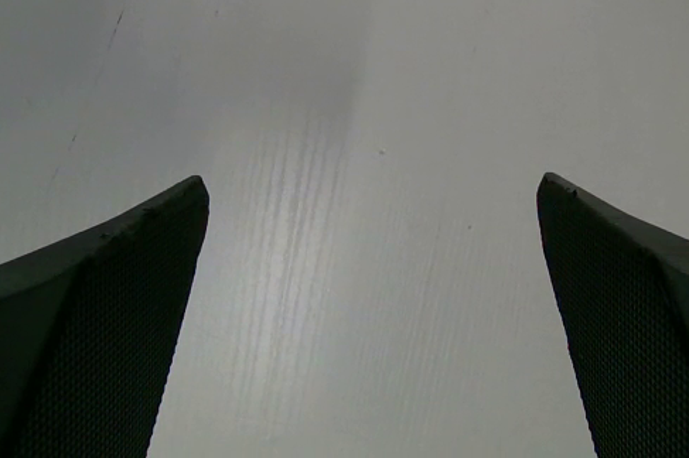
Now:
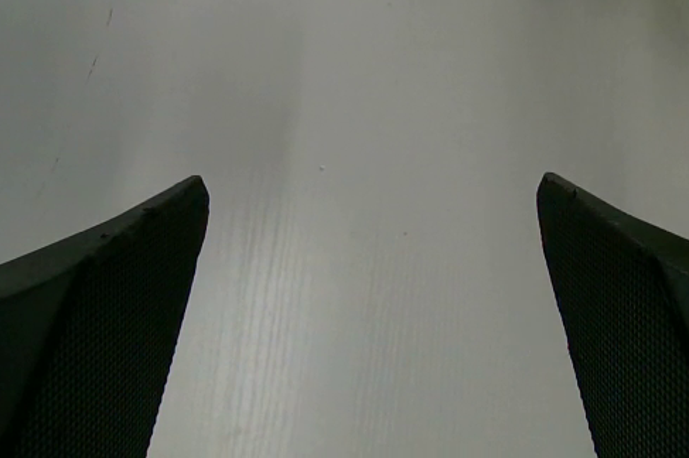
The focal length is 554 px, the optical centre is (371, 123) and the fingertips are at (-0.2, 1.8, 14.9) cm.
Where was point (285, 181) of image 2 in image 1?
[340, 160]
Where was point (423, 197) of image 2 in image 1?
[492, 184]
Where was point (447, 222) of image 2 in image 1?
[516, 213]
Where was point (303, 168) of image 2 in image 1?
[361, 147]
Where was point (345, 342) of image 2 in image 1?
[396, 341]
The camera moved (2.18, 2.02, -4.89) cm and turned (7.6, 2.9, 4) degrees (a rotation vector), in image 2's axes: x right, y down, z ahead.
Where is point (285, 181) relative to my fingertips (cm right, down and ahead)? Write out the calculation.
Match in image 1: (340, 160)
Lens distortion: small
Without the rotation = (340, 160) rotated by (-7.6, -2.9, -4) degrees = (316, 238)
Parallax in y = 238 - 181 = 57 px
Pixels from centre = 238 - 123 = 115 px
Depth = (focal length · move down - pixels from centre · move ahead) / parallax = (554 · 2.02 - 115 · (-4.89)) / 57 = (1119.08 - (-562.35)) / 57 = 1681.43 / 57 = 29.5 cm
Right of the camera = (x - centre x) · depth / focal length = (285 - 371) · 29.5 / 554 = -4.6 cm
Down from the camera = (y - centre y) · depth / focal length = (181 - 123) · 29.5 / 554 = 3.1 cm
Offset = (right, down, depth) - fingertips = (-4.6, 3.1, 29.5) - (-0.2, 1.8, 14.9) = (-4.4, 1.3, 14.6) cm
Is that point where the fingertips would close? no
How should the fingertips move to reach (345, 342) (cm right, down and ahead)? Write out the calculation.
Match in image 1: (396, 341)
Lens distortion: small
Without the rotation = (396, 341) rotated by (-7.6, -2.9, -4) degrees = (387, 429)
Parallax in y = 429 - 342 = 87 px
Pixels from centre = 429 - 123 = 306 px
Depth = (focal length · move down - pixels from centre · move ahead) / parallax = (554 · 2.02 - 306 · (-4.89)) / 87 = (1119.08 - (-1496.34)) / 87 = 2615.42 / 87 = 30.1 cm
Right of the camera = (x - centre x) · depth / focal length = (345 - 371) · 30.1 / 554 = -1.4 cm
Down from the camera = (y - centre y) · depth / focal length = (342 - 123) · 30.1 / 554 = 11.9 cm
Offset = (right, down, depth) - fingertips = (-1.4, 11.9, 30.1) - (-0.2, 1.8, 14.9) = (-1.2, 10.1, 15.2) cm
Is that point where the fingertips would close? no
